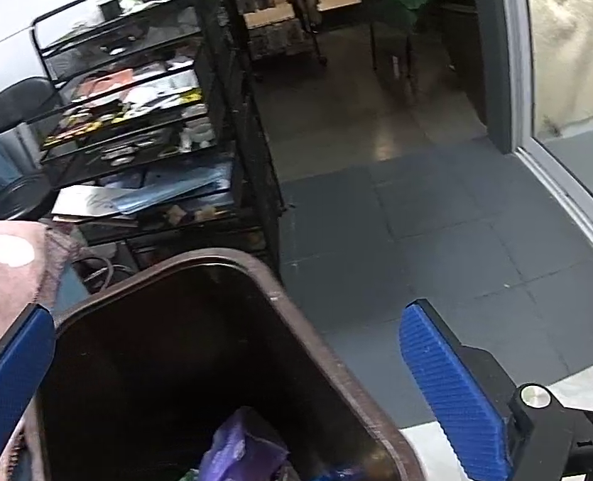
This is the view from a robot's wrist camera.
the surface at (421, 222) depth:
134.5 cm
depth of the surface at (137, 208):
76.0 cm
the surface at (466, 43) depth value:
169.1 cm
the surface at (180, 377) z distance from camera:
40.6 cm
